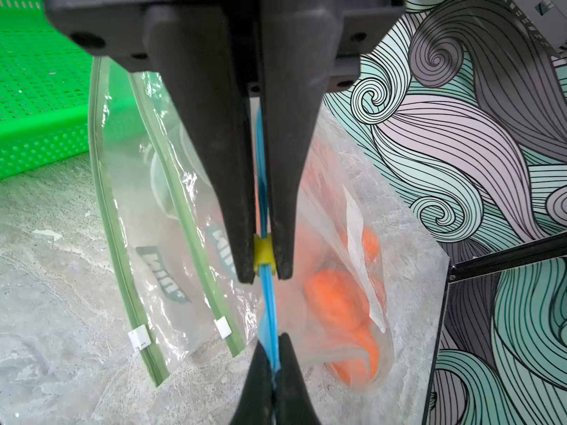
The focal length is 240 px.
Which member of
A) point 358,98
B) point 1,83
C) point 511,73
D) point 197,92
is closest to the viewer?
point 197,92

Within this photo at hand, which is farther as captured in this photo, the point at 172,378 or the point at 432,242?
the point at 432,242

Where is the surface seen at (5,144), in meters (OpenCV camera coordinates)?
(-0.228, -0.052, 0.181)

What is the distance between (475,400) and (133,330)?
0.510m

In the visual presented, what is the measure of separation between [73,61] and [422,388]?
71.4 centimetres

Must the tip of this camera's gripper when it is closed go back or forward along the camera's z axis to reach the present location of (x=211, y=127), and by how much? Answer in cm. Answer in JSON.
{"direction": "back", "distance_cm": 2.9}

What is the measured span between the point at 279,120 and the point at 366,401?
41.3cm

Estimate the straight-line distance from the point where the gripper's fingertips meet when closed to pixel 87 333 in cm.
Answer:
21.8

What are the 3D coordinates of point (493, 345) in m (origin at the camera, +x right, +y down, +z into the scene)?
(0.368, 0.219, 0.445)

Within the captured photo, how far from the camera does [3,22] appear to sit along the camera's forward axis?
0.887 feet

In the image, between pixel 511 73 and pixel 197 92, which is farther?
pixel 511 73

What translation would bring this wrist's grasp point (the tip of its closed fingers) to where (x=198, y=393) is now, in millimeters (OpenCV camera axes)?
(-83, 124, 146)

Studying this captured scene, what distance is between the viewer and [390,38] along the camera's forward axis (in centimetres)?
56.4

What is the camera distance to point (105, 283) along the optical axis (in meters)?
0.232

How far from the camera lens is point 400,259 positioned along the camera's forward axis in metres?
0.553

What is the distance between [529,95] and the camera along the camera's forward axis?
0.482 metres

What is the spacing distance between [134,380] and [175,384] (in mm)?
39

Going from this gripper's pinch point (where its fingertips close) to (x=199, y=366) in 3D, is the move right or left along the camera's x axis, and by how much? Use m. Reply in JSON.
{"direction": "left", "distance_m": 0.086}

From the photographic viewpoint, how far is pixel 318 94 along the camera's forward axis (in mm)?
67

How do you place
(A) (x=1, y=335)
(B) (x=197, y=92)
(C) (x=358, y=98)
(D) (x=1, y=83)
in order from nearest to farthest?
1. (B) (x=197, y=92)
2. (A) (x=1, y=335)
3. (D) (x=1, y=83)
4. (C) (x=358, y=98)

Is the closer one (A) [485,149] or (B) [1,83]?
(B) [1,83]

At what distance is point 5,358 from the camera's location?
17.8 centimetres

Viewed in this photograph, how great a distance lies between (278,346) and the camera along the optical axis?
0.082 metres

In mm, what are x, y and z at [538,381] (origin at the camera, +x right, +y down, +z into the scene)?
(363, 227, 365)

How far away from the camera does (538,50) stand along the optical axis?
0.452m

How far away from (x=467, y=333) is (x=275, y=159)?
0.602 metres

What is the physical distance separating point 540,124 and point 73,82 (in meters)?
0.794
